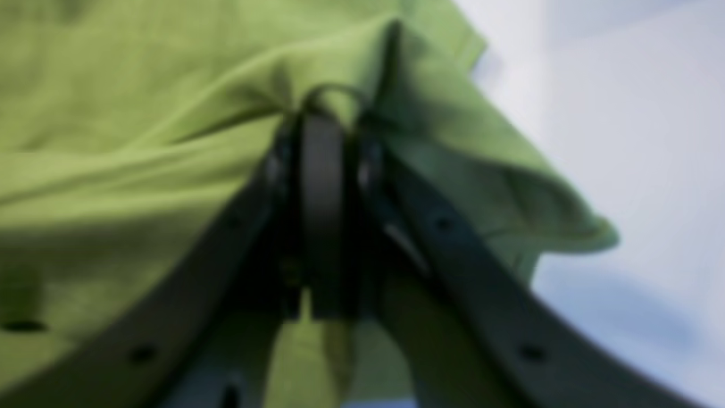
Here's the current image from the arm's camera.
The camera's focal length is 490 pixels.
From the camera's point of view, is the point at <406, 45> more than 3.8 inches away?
Yep.

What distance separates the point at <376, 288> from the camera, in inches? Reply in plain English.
Depth: 3.9 inches.

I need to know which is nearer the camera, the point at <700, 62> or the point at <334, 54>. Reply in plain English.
The point at <334, 54> is the nearer one.

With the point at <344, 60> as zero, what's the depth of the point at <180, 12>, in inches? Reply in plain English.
Approximately 4.1 inches.

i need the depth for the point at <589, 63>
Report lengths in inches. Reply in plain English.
Roughly 9.8 inches from the viewpoint.

